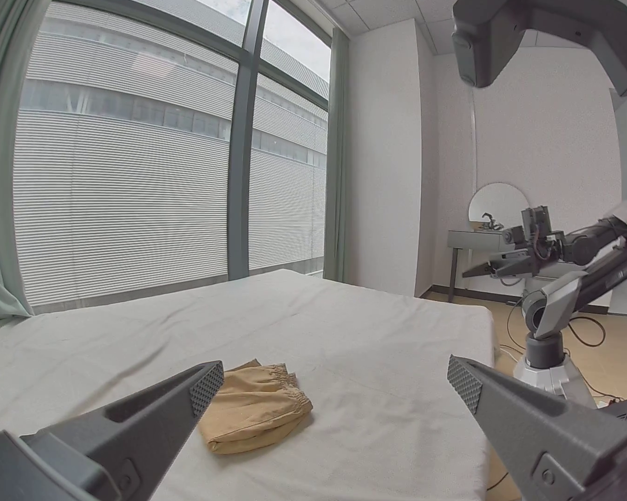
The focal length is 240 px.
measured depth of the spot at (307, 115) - 210.0 centimetres
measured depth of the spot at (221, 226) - 161.0 centimetres
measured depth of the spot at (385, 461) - 34.1 centimetres
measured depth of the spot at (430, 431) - 39.6 centimetres
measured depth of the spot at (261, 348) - 74.3 centimetres
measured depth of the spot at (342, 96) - 218.3 centimetres
